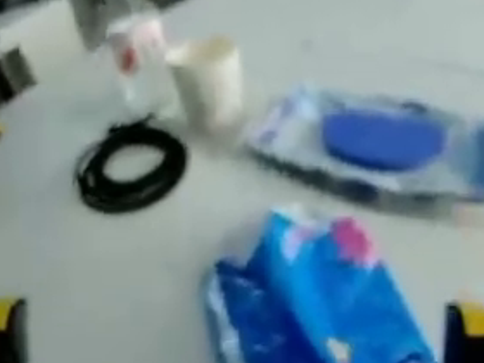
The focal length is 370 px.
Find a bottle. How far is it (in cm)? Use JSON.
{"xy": [133, 26], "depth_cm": 34.4}
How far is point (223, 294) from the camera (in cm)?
20.8
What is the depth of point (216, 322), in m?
0.196
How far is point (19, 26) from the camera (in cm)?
170.4
